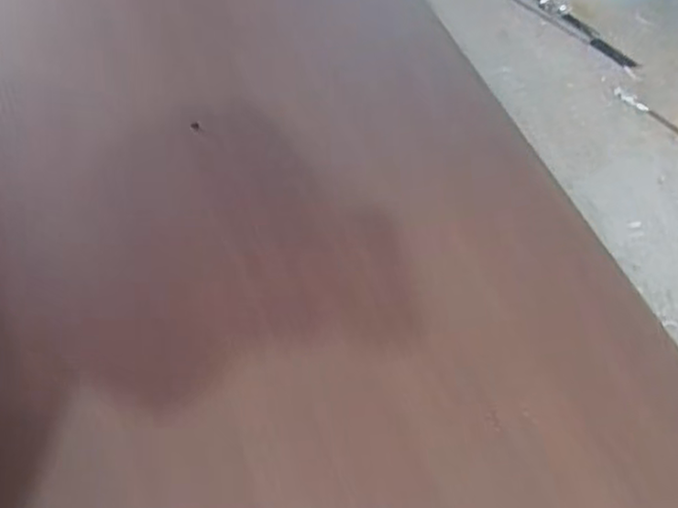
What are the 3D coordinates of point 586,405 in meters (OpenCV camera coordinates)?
(0.179, 0.112, 0.523)

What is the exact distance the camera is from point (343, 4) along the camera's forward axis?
3.016 ft

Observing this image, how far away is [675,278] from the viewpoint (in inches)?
24.63

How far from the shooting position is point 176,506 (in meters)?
0.478

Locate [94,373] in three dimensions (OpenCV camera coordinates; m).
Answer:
(-0.193, 0.094, 0.511)

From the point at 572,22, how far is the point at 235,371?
57.2 centimetres

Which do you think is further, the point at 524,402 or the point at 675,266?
the point at 675,266

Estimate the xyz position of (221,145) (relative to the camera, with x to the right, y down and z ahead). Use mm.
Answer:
(-119, -106, 659)

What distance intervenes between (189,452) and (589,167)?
46.9 cm

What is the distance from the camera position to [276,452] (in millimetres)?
502

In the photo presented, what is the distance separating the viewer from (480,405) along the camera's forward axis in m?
0.522

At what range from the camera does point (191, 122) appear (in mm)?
664

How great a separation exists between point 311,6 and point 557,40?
1.088 ft

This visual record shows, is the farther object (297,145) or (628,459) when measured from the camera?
(297,145)

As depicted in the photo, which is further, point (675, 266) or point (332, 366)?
point (675, 266)

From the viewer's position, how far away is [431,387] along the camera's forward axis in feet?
1.729

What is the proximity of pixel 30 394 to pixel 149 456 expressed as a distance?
0.347ft

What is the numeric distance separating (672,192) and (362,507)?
426mm

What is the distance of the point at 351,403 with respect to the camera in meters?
0.519

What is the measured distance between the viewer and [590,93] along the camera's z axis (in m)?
0.754
